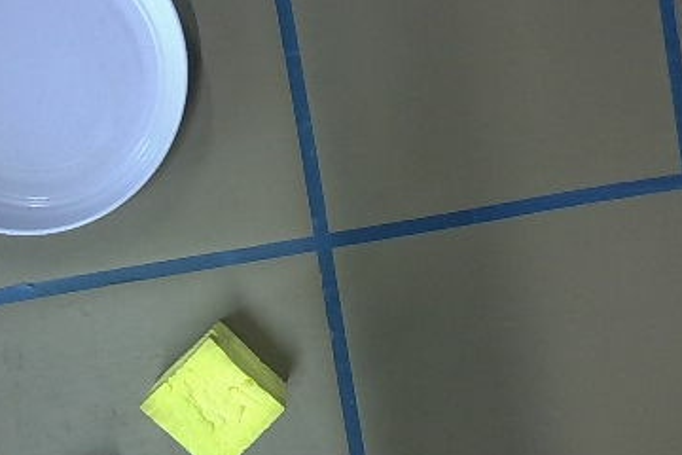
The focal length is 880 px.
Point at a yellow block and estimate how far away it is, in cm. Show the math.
Pixel: (218, 397)
Edge pixels: (177, 439), (257, 359)
Size in the image = sqrt((257 - 177)**2 + (439 - 359)**2) = 113 px
Real size ~ 6.6 cm
Distance from the camera = focal length * real size / size in the image = 880 * 6.6 / 113 = 51.4 cm
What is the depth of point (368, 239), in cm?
56.4
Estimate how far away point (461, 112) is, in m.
0.561
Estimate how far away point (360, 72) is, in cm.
55.9
